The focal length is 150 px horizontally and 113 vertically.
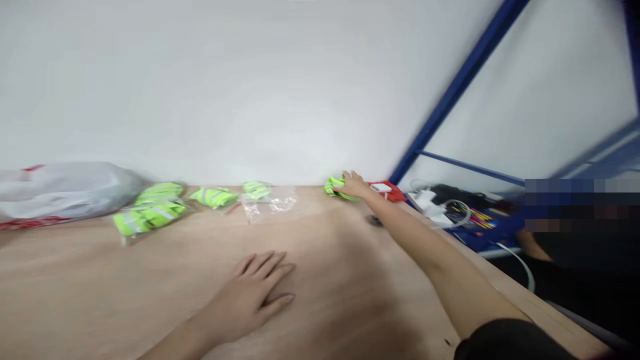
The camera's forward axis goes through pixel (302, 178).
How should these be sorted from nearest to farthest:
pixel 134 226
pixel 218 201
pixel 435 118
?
pixel 134 226, pixel 218 201, pixel 435 118

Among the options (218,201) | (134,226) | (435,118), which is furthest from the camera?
(435,118)

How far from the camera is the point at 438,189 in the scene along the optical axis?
78.0cm

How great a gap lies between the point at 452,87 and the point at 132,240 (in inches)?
40.29

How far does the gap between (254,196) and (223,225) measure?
133mm

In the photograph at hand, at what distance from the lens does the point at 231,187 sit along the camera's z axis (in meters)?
0.582

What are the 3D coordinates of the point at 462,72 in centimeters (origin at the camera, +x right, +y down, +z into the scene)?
(47.9, -42.1, 46.3)

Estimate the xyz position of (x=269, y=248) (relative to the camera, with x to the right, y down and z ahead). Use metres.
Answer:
(-0.077, 0.216, 0.361)

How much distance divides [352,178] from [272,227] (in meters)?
0.311

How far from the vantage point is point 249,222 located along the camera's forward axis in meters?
0.436

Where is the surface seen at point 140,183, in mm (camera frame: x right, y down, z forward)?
(-529, 23, 502)

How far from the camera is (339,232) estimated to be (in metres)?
0.437

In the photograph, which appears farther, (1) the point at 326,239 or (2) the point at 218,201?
(2) the point at 218,201

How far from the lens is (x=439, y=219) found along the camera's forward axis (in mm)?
559

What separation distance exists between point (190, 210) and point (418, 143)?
2.748 feet

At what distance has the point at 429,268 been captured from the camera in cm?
23.6

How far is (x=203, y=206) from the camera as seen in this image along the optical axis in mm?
472

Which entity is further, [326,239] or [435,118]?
[435,118]

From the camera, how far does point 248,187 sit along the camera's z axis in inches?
21.47

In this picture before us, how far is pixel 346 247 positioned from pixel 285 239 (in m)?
0.156

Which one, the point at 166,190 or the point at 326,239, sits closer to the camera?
the point at 326,239

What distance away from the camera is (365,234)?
17.35 inches

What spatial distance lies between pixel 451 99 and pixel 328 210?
0.625 m
